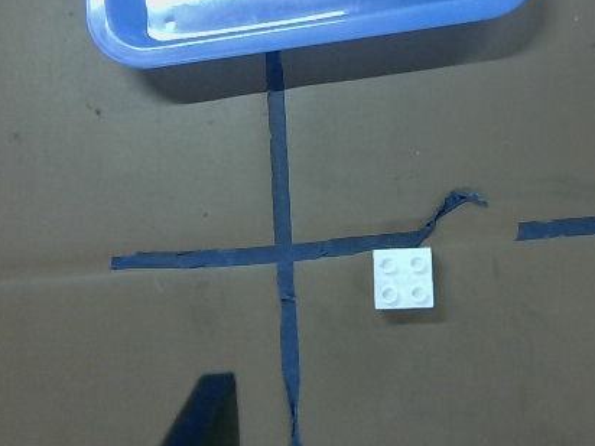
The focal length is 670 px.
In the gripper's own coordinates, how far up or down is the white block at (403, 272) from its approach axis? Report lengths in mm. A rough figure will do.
33 down

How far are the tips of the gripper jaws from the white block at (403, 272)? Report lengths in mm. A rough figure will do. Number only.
202

